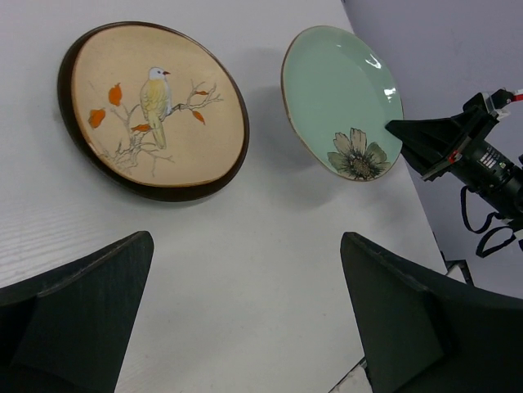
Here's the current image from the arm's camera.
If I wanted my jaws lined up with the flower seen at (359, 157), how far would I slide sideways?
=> Right: 0.123m.
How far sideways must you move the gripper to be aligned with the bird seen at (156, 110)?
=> Left: 0.115m.
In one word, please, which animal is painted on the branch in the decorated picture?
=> Bird
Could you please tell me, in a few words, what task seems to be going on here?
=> Handling a decorated plate
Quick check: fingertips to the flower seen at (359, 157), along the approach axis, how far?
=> 0.195m.
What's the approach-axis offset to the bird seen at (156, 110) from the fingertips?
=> 0.236m.
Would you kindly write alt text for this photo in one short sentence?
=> A black robot gripper touches a pale green plate with a flower design, near a round dark-rimmed piece painted with a bird.
